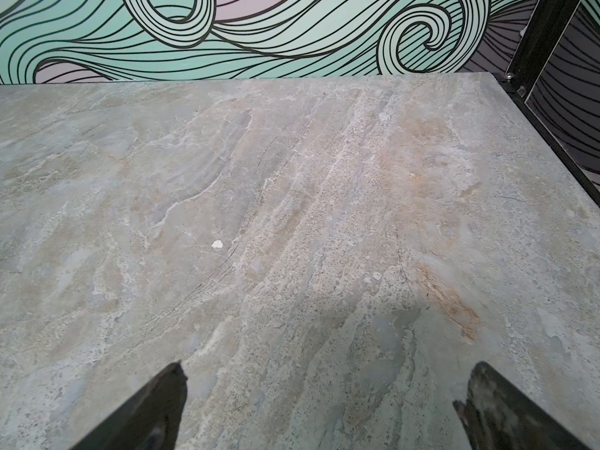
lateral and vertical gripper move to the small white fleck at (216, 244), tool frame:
left by 3.2 inches and down by 1.2 inches
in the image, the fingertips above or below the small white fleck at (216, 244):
below
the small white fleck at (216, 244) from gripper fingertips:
6.0 inches
